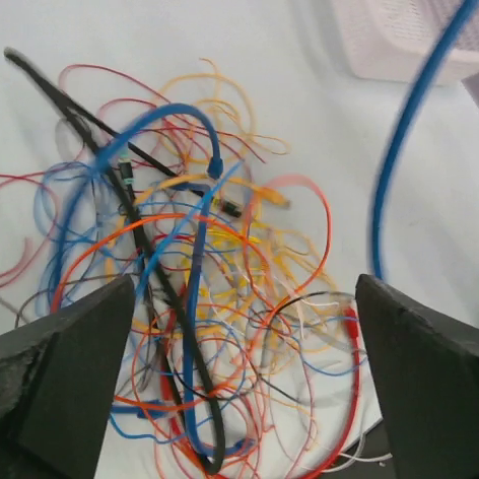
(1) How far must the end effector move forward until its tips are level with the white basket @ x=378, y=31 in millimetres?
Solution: 399 mm more.
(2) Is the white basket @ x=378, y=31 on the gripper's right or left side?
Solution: Right, that's it.
